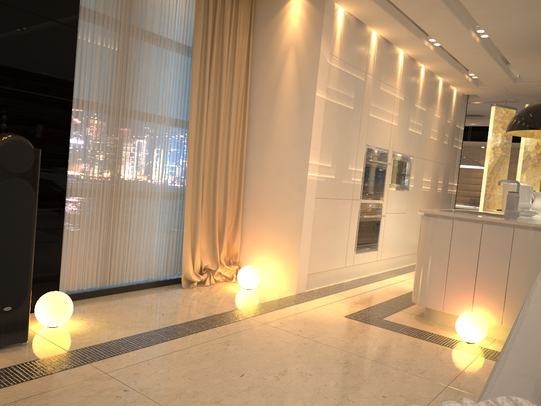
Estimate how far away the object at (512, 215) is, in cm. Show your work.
Endpoints: (504, 214), (519, 215)
Physical span ≈ 12.2 cm
Span in pixels = sqrt((519 - 504)^2 + (215 - 214)^2) = 15 px
Focal length ≈ 470 px
Distance from the camera = focal length * physical span / span in pixels = 470 * 12.2 / 15 = 382.3 cm
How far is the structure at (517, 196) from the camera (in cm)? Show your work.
Endpoints: (508, 179), (509, 210)
Physical span ≈ 25.4 cm
Span in pixels = sqrt((509 - 508)^2 + (210 - 179)^2) = 31 px
Distance from the camera = focal length * physical span / span in pixels = 470 * 25.4 / 31 = 385.1 cm
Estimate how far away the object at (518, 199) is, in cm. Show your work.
Endpoints: (517, 192), (517, 210)
Physical span ≈ 15.0 cm
Span in pixels = 210 - 192 = 18 px
Distance from the camera = focal length * physical span / span in pixels = 470 * 15.0 / 18 = 391.7 cm
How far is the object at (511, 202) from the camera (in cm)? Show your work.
Endpoints: (512, 191), (512, 217)
Physical span ≈ 20.4 cm
Span in pixels = 217 - 191 = 26 px
Distance from the camera = focal length * physical span / span in pixels = 470 * 20.4 / 26 = 368.8 cm
